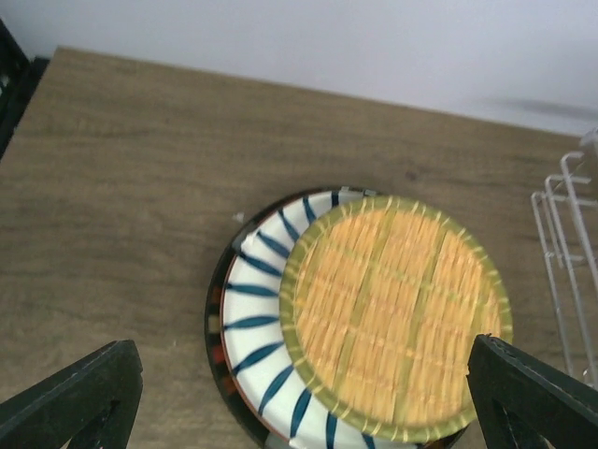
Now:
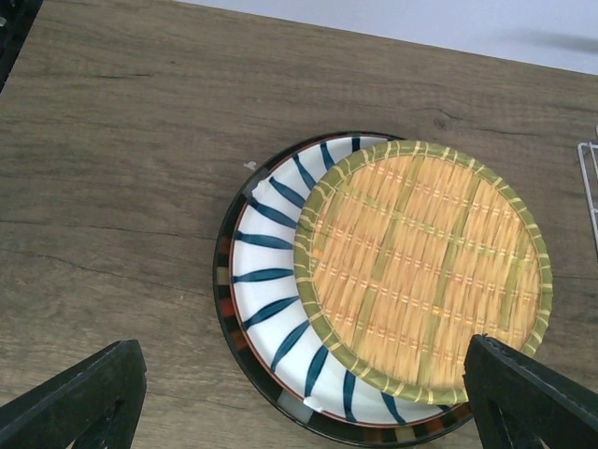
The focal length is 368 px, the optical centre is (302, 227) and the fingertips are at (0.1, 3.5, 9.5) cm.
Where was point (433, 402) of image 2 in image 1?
[407, 440]
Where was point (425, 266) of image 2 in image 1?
[399, 311]
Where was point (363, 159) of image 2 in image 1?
[342, 214]
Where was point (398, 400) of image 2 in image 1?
[376, 439]
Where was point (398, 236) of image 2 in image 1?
[374, 283]
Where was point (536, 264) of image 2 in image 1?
[498, 307]
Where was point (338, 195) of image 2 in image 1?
[319, 248]
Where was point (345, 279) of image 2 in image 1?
[326, 325]
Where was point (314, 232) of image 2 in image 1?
[297, 282]
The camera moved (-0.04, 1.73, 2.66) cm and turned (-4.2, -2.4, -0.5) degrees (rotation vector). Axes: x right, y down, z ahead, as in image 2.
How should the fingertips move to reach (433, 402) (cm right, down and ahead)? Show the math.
In image 1: (407, 440)
Lens distortion: small
Corrected for the turn = (407, 440) rotated by (4.2, 2.4, 0.5) degrees = (418, 409)
Parallax in x = 418 - 433 = -15 px
Pixels from centre = 418 - 302 = 116 px
Depth = (focal length · move right - pixels from centre · move ahead) / parallax = (368 · (-0.04) - 116 · 2.66) / (-15) = (-14.72 - 308.56) / (-15) = -323.28 / (-15) = 21.6 cm
Right of the camera = (x - centre x) · depth / focal length = (433 - 302) · 21.6 / 368 = 7.7 cm
Down from the camera = (y - centre y) · depth / focal length = (402 - 227) · 21.6 / 368 = 10.3 cm
Offset = (right, down, depth) - fingertips = (7.7, 10.3, 21.6) - (0.1, 3.5, 9.5) = (7.6, 6.8, 12.1) cm
Between the fingers? no
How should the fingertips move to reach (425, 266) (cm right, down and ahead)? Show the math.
In image 1: (399, 311)
Lens distortion: small
Corrected for the turn = (399, 311) rotated by (4.2, 2.4, 0.5) degrees = (414, 285)
Parallax in y = 285 - 266 = 19 px
Pixels from centre = 285 - 227 = 58 px
Depth = (focal length · move down - pixels from centre · move ahead) / parallax = (368 · 1.73 - 58 · 2.66) / 19 = (636.64 - 154.28) / 19 = 482.36 / 19 = 25.4 cm
Right of the camera = (x - centre x) · depth / focal length = (425 - 302) · 25.4 / 368 = 8.5 cm
Down from the camera = (y - centre y) · depth / focal length = (266 - 227) · 25.4 / 368 = 2.7 cm
Offset = (right, down, depth) - fingertips = (8.5, 2.7, 25.4) - (0.1, 3.5, 9.5) = (8.4, -0.8, 15.9) cm
Between the fingers? no
